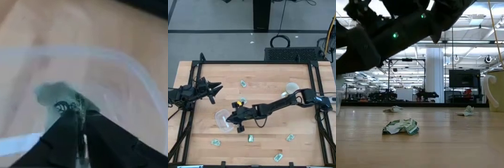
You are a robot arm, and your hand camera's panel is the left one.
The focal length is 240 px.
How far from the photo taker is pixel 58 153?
0.216 feet

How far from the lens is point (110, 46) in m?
0.255

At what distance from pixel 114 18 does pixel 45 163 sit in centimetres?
25.3

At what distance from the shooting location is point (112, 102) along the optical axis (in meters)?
0.213

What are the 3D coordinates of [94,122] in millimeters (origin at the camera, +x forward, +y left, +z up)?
(93, -4, -15)

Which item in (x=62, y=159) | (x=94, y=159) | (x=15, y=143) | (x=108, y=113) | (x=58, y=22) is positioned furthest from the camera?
(x=58, y=22)

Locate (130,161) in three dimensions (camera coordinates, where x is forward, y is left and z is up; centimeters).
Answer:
(6.5, -1.2, -2.0)

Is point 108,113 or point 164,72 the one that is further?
point 164,72

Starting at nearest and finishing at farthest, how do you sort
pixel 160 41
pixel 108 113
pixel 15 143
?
1. pixel 15 143
2. pixel 108 113
3. pixel 160 41

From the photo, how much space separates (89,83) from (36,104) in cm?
5.3

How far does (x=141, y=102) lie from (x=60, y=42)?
3.68 inches

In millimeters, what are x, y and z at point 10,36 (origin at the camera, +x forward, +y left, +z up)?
(216, 69, 44)

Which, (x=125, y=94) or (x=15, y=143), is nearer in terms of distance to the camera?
(x=15, y=143)

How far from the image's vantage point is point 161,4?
31.5 centimetres

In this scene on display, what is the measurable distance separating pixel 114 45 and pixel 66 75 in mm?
75

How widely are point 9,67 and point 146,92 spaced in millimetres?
129

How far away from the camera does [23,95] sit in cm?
18.6

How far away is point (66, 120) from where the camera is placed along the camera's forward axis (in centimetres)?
9.3

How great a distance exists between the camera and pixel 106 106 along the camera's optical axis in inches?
8.19

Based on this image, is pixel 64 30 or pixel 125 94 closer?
pixel 125 94

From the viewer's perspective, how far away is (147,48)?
0.908 feet

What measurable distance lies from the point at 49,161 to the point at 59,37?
0.613 feet

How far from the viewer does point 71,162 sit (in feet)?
0.207
